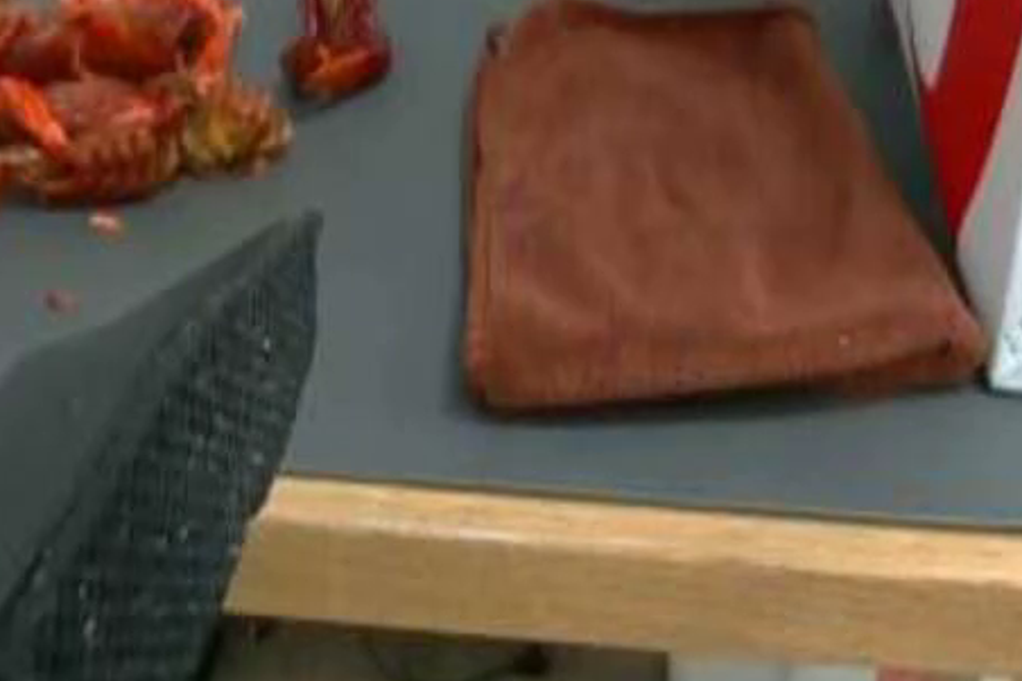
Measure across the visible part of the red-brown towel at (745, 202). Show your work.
Actual size: about 13.6 cm
Edge pixels: (469, 202), (903, 202)
Apparent size = 903 - 469 = 434 px
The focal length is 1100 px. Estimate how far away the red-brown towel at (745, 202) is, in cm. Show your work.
Depth = focal length * actual size / apparent size = 1100 * 13.6 / 434 = 34.5 cm
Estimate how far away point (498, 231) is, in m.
0.319
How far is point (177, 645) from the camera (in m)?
0.087
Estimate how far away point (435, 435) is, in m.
0.276
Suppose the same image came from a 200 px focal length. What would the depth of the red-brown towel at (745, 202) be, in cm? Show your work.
Depth = focal length * actual size / apparent size = 200 * 13.6 / 434 = 6.3 cm
